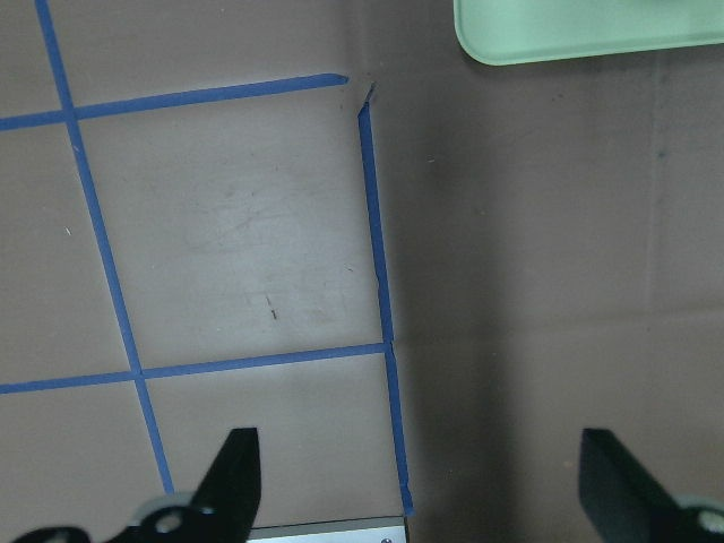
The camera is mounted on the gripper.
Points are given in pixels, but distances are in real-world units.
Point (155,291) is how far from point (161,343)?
2.1 in

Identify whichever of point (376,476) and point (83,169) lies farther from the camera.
point (376,476)

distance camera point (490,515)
22.2 in

